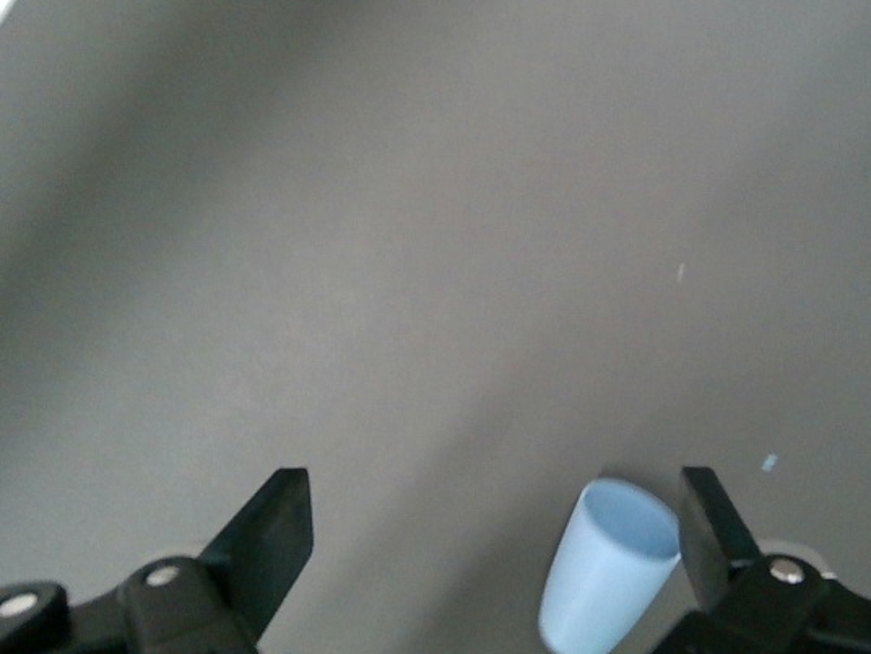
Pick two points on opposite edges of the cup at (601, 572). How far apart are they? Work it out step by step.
Real size ≈ 7.4 cm
Endpoints: (556, 553), (656, 596)
Apparent size = √((656 - 556)² + (596 - 553)²) = 109 px
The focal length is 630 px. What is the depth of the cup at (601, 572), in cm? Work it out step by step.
Depth = focal length · real size / apparent size = 630 · 7.4 / 109 = 42.8 cm
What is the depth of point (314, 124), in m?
0.449
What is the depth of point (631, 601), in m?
0.422
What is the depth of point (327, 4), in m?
0.439
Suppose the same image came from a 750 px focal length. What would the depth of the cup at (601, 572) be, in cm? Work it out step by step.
Depth = focal length · real size / apparent size = 750 · 7.4 / 109 = 50.9 cm
